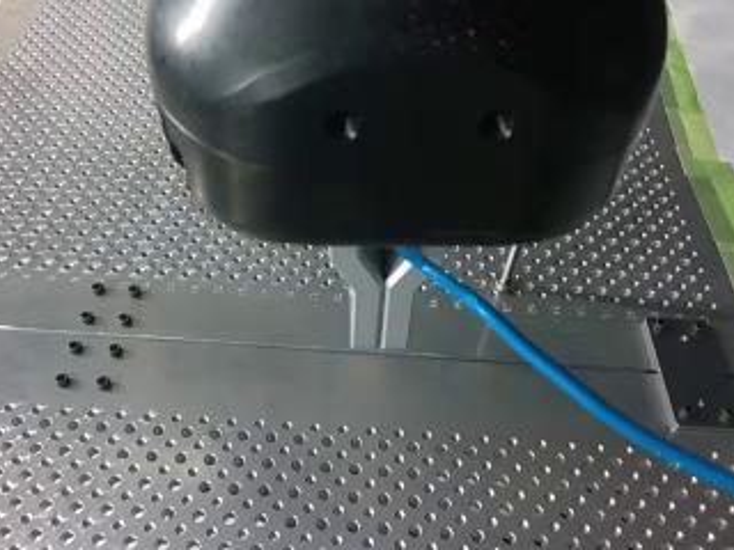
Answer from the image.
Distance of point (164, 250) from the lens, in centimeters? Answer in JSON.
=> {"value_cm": 60.0}
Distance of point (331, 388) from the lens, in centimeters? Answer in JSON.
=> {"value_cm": 51.6}
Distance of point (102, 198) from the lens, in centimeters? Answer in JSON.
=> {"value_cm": 63.9}
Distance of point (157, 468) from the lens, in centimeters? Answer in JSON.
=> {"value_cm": 46.3}
